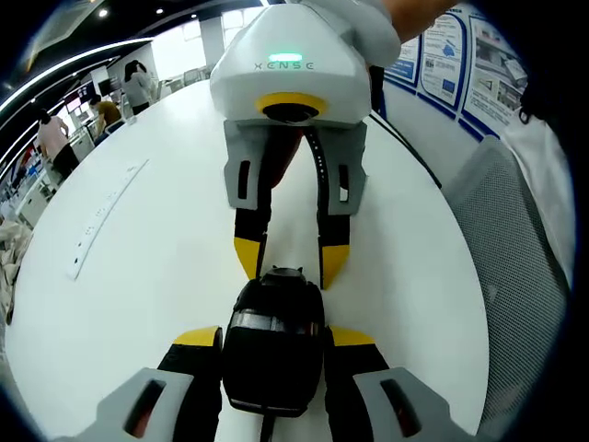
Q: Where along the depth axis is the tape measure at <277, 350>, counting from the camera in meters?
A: 0.062
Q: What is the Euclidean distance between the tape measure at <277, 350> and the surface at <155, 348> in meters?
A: 0.149
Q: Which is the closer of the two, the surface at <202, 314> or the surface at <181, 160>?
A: surface at <202, 314>
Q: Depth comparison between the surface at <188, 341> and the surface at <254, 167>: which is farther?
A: surface at <254, 167>
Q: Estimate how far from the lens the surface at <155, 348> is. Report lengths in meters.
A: 0.130
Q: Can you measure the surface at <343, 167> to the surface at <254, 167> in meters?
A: 0.058
